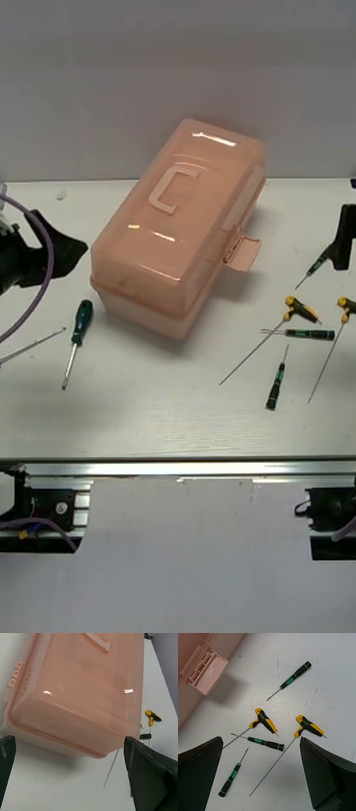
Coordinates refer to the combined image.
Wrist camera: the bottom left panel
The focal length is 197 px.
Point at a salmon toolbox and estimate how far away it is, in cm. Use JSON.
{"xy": [79, 681], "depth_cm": 30.0}
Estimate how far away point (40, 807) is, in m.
0.409
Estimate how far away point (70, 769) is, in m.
0.471
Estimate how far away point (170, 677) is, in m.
0.879
